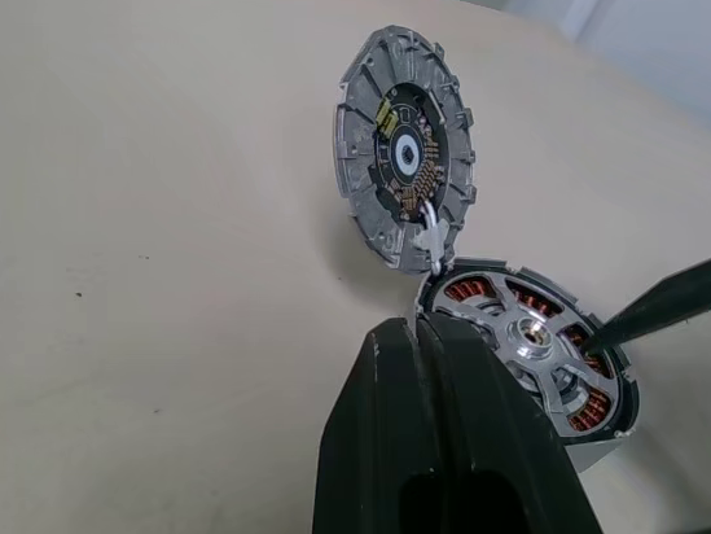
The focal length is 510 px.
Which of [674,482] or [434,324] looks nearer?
[434,324]

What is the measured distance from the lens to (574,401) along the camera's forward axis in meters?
0.178

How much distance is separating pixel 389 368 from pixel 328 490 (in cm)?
2.0

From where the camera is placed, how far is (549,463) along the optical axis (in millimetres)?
64

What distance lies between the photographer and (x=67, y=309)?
15.7 centimetres

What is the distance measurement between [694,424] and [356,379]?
21.9 centimetres

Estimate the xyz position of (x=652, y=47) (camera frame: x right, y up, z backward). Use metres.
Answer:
(0.518, 0.384, -0.887)

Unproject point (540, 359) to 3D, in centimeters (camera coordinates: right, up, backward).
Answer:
(6.8, -3.4, -18.6)

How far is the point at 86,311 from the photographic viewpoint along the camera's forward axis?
159 millimetres

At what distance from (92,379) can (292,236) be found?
0.329 feet

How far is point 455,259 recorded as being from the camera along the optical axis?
0.213 meters

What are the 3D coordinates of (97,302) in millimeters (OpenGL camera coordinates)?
(-82, -11, -162)

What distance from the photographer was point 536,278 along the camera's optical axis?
0.702 feet

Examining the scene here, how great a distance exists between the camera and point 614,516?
0.176m

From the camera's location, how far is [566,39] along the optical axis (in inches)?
31.28

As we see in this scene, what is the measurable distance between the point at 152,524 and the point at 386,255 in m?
0.103

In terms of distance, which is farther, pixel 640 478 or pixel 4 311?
pixel 640 478

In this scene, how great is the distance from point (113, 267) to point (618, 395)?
18.5cm

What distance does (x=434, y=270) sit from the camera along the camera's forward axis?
19.7 centimetres

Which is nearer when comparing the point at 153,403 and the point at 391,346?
the point at 391,346

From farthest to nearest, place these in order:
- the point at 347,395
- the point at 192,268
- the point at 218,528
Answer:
the point at 192,268
the point at 218,528
the point at 347,395

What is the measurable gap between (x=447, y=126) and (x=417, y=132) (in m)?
0.018

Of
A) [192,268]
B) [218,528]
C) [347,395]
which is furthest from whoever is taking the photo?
[192,268]
